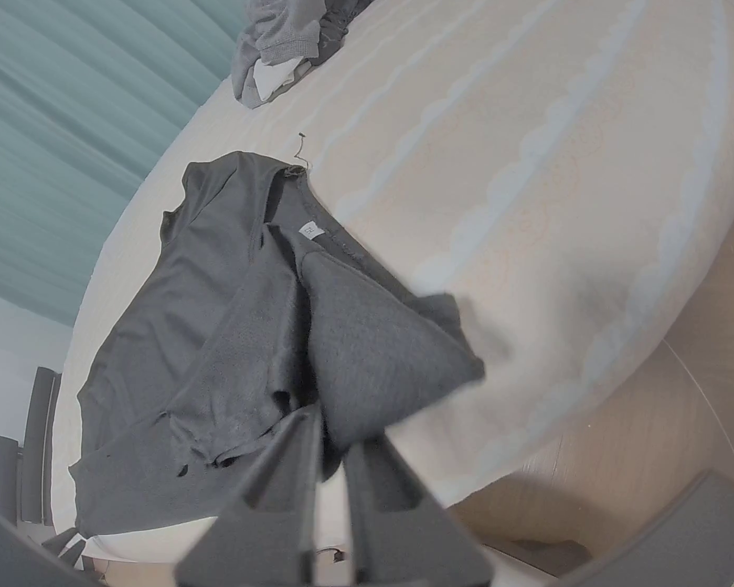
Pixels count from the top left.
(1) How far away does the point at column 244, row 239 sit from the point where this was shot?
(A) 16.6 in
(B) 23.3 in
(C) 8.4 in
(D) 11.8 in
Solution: (C)
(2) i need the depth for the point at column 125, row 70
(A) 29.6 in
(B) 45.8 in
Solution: (A)
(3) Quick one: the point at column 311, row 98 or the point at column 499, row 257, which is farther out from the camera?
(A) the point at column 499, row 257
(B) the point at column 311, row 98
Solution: (B)
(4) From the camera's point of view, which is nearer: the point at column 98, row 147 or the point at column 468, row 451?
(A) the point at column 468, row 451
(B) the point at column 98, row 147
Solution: (A)
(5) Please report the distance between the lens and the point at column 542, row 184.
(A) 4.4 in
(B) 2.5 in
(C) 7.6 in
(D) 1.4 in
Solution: (A)
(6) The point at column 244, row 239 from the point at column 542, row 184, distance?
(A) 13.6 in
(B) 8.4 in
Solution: (B)
